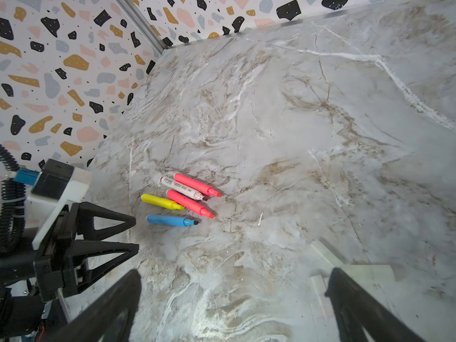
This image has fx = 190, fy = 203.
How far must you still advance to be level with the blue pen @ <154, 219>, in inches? approximately 8 inches
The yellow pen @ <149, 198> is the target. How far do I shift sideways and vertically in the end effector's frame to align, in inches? 7 inches left, 5 inches down
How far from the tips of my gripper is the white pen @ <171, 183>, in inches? approximately 12 inches
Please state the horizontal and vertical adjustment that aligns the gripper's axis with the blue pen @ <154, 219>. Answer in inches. 6 inches left, 6 inches down
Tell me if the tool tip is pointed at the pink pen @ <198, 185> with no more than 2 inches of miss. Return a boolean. false
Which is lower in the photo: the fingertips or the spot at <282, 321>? the spot at <282, 321>
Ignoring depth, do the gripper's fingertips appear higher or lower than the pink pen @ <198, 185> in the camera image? lower
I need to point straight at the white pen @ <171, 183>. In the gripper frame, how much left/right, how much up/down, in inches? 5 inches left, 4 inches down
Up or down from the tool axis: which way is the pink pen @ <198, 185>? down
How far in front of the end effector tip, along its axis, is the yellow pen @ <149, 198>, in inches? approximately 10 inches
